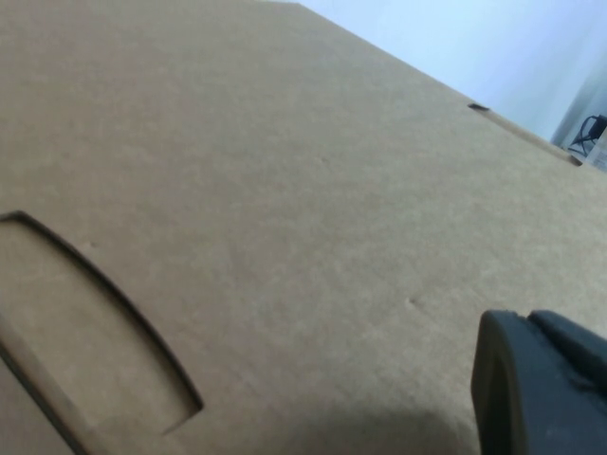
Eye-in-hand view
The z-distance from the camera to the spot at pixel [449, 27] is six hundred seventy-one millimetres.
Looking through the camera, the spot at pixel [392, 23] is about five hundred ninety-five millimetres away.
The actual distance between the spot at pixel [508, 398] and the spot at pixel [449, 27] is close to six hundred sixty-five millimetres.
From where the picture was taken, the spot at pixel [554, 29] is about eight hundred sixty-seven millimetres away.
